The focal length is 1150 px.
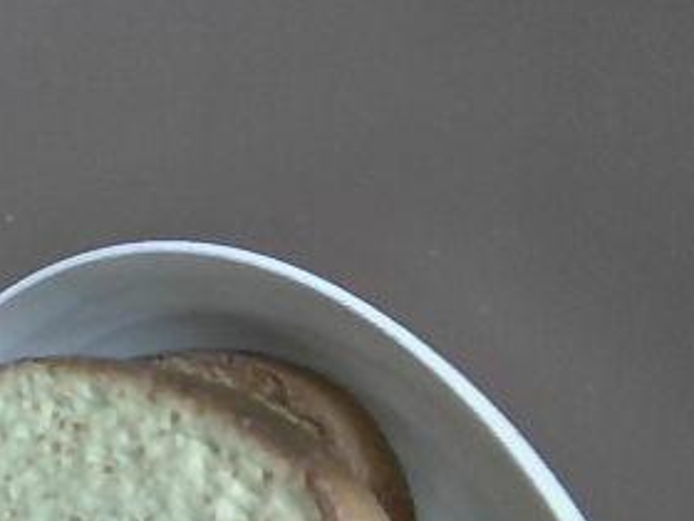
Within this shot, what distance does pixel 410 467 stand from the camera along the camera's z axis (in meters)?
0.188

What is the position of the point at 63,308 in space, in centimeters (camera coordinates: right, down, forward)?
(-5.6, 0.9, 22.0)

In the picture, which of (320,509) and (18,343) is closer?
(320,509)

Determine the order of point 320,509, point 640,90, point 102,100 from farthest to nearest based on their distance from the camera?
point 102,100 → point 640,90 → point 320,509

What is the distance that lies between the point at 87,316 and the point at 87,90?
0.198ft

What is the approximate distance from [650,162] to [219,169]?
0.283 ft

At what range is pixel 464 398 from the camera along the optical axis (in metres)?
0.171

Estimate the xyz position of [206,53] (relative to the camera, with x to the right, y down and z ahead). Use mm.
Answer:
(-29, -42, 235)

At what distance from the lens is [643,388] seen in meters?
0.180

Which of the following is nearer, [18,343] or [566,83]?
[566,83]

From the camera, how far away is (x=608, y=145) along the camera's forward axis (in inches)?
7.33

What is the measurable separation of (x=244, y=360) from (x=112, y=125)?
0.078 meters

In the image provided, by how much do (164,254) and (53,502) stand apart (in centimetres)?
4.7

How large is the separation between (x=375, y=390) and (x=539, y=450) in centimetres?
2.7

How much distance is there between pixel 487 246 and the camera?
196 mm

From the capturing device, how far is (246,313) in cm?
20.0

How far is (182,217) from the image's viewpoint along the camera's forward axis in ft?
0.771

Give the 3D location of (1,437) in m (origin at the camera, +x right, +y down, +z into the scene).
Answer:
(-0.060, 0.031, 0.194)

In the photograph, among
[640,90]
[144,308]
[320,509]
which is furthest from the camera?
[144,308]

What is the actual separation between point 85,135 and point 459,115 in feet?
0.307

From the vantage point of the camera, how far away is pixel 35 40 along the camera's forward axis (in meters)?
0.266

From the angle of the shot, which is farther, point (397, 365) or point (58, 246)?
point (58, 246)

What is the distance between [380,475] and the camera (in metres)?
0.186
